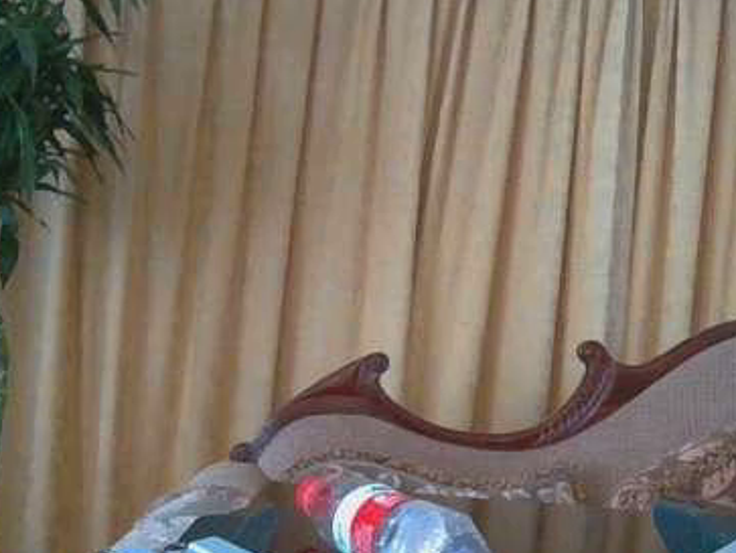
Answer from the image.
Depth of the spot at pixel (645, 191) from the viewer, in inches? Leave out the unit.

102.5

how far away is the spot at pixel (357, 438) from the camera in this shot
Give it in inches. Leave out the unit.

76.4

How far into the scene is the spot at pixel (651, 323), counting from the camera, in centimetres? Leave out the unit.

257.6

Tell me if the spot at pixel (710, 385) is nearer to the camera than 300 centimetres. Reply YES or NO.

YES.

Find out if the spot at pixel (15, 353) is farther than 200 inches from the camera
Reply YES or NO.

NO.

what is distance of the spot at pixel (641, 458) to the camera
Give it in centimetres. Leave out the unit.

190.4

